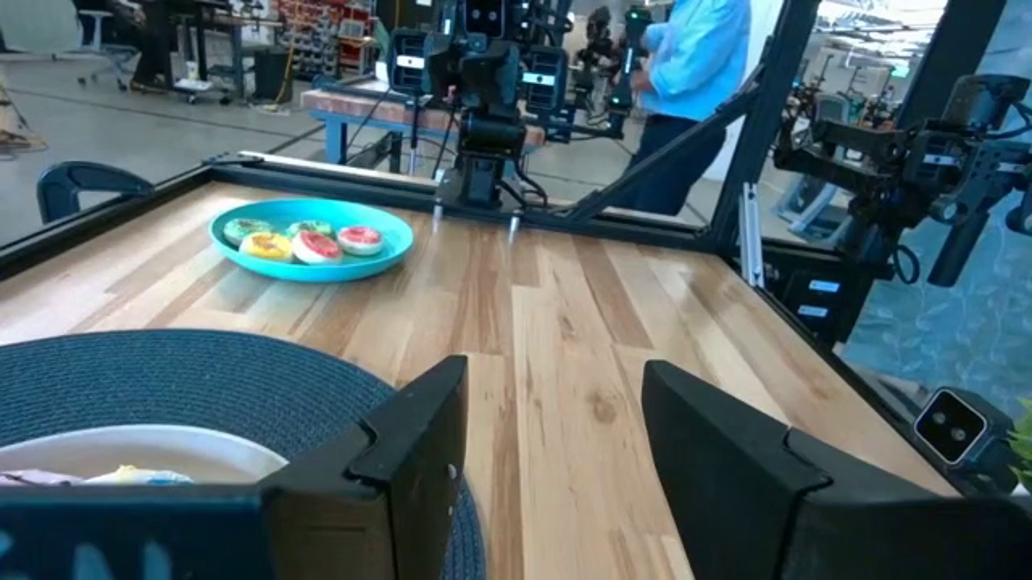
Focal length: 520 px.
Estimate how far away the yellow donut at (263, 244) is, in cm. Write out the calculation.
Real span ≈ 4.6 cm
Opposite edges: (243, 241), (291, 249)
Span in pixels = √((291 − 243)² + (249 − 241)²) = 49 px
Distance from the camera = focal length × real span ÷ span in pixels = 520 × 4.6 ÷ 49 = 48.8 cm
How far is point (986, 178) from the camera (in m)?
0.702
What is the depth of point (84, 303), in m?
0.404
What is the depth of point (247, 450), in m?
0.259
